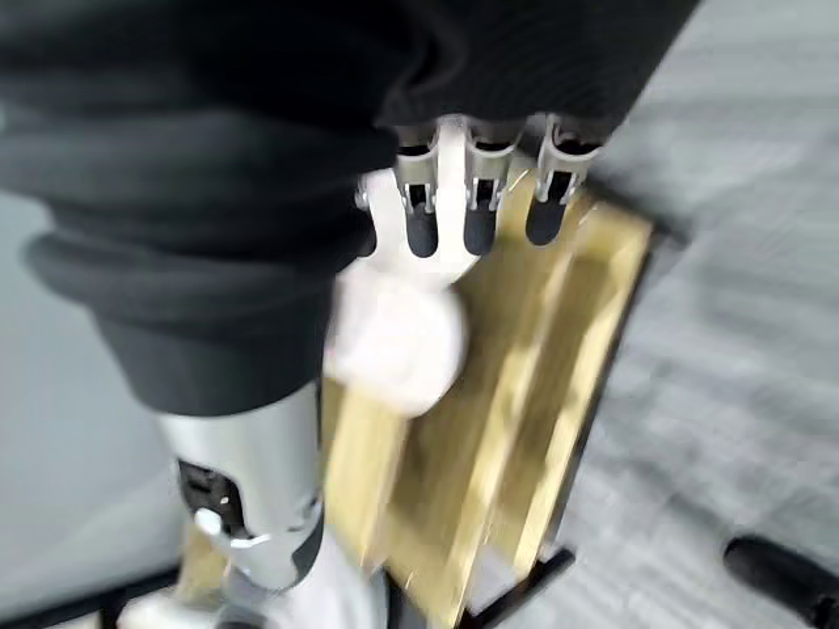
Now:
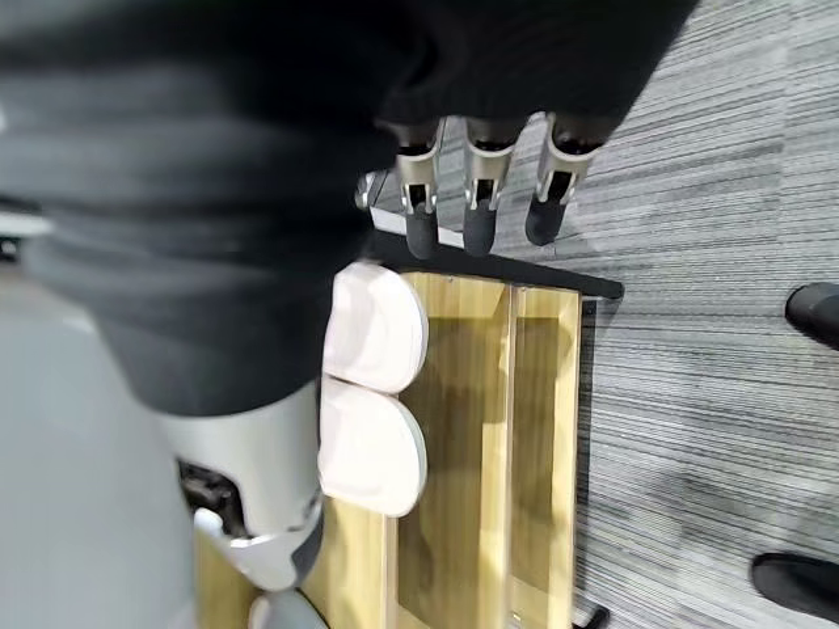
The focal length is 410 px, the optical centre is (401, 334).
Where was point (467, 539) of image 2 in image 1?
[459, 458]
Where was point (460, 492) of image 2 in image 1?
[464, 414]
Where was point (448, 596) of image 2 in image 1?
[429, 505]
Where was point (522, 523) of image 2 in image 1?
[512, 458]
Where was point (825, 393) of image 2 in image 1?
out of view
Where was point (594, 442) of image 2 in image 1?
[608, 395]
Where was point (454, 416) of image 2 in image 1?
[475, 339]
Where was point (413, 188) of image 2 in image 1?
on the gripper
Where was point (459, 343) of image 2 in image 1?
[500, 264]
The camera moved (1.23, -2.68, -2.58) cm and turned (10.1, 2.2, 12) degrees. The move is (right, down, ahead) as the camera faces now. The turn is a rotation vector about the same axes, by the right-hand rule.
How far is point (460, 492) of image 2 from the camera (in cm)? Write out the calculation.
Same point in image 1: (464, 414)
Lens distortion: small
Corrected for the turn = (464, 414) rotated by (-10.1, -2.2, -12) degrees = (474, 477)
Shift in y = 477 - 492 = -15 px
Pixels from centre = 477 - 334 = 143 px
Depth = (focal length × move down - pixels from centre × move ahead) / shift = (410 × (-2.68) - 143 × (-2.58)) / (-15) = (-1098.8 - (-368.94)) / (-15) = -729.86 / (-15) = 48.7 cm
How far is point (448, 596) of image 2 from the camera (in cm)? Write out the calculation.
Same point in image 1: (429, 505)
Lens distortion: small
Corrected for the turn = (429, 505) rotated by (-10.1, -2.2, -12) degrees = (461, 587)
Shift in x = 461 - 448 = 13 px
Pixels from centre = 461 - 401 = 60 px
Depth = (focal length × move right - pixels from centre × move ahead) / shift = (410 × 1.23 - 60 × (-2.58)) / 13 = (504.3 - (-154.8)) / 13 = 659.1 / 13 = 50.7 cm
